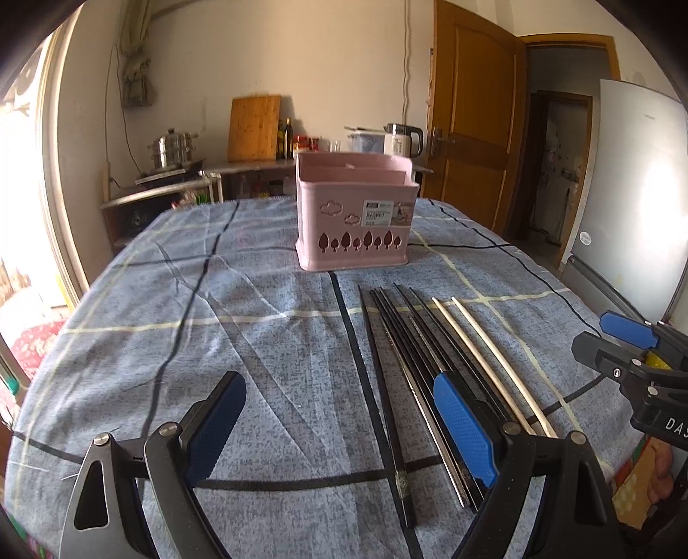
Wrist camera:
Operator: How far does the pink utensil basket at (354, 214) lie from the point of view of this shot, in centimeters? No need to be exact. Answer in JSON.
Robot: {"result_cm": 30}
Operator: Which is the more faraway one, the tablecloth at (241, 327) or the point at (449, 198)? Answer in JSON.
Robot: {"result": "point at (449, 198)"}
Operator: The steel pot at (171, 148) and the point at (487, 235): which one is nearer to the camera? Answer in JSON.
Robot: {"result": "point at (487, 235)"}
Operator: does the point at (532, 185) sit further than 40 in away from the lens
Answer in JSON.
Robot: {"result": true}
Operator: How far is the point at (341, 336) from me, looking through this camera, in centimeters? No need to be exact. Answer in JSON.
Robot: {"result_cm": 23}
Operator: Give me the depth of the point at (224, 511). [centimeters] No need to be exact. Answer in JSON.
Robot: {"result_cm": 10}
